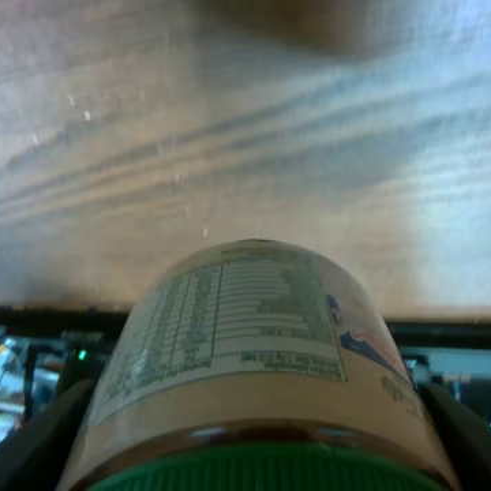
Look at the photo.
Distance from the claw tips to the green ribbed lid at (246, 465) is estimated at 0.038 m.
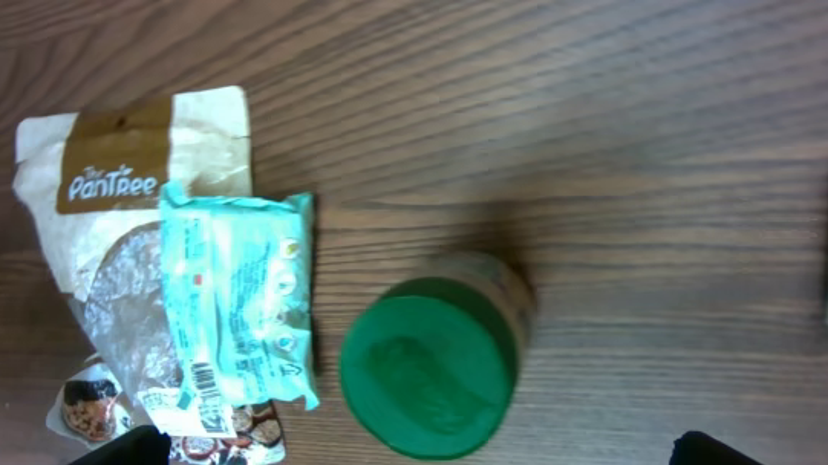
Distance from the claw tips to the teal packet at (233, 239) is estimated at 0.182 m.
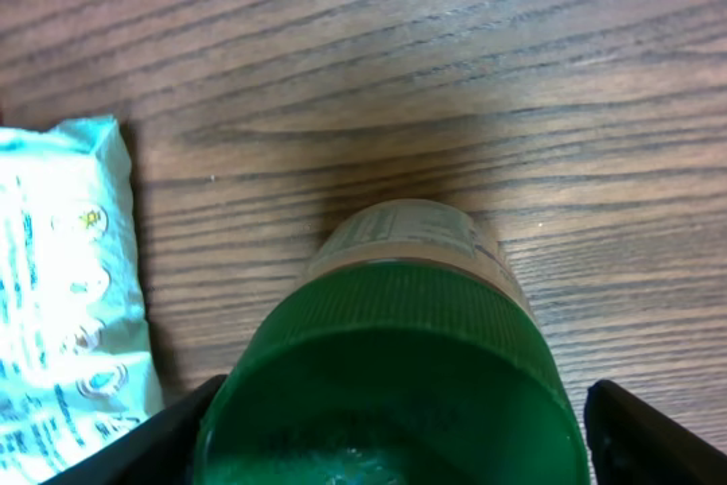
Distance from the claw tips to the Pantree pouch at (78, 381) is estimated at 0.113 m.
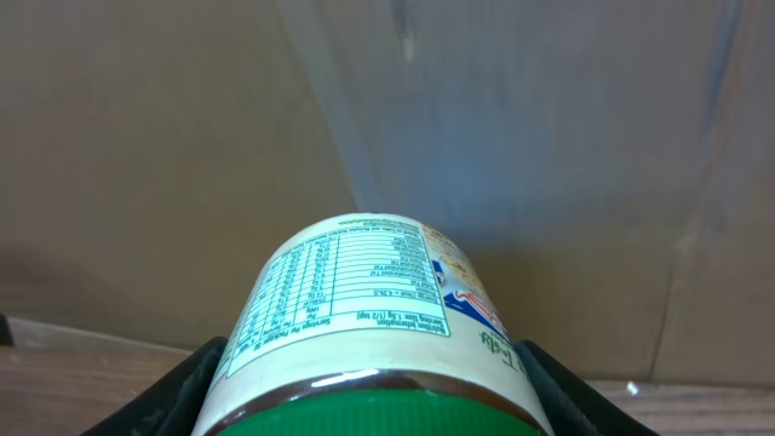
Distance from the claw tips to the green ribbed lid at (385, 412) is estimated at 0.038 m.
